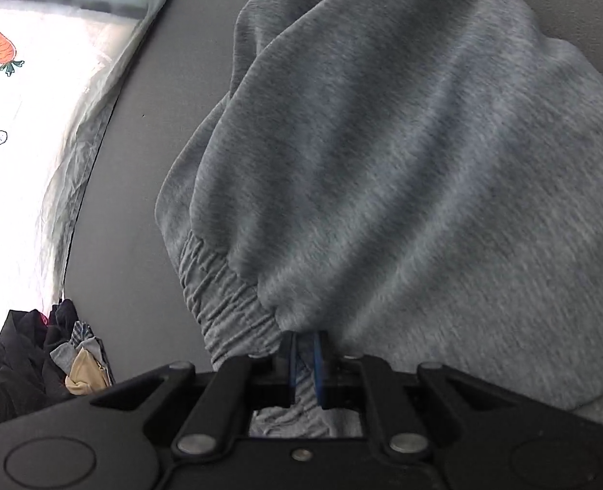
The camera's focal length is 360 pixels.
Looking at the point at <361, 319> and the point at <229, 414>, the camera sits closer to the point at <229, 414>.
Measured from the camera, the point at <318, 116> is 0.151 m away.
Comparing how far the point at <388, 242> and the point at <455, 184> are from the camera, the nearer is the point at <455, 184>.
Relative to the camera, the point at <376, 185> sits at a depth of 0.147 m.
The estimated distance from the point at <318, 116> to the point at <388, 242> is 0.062 m.
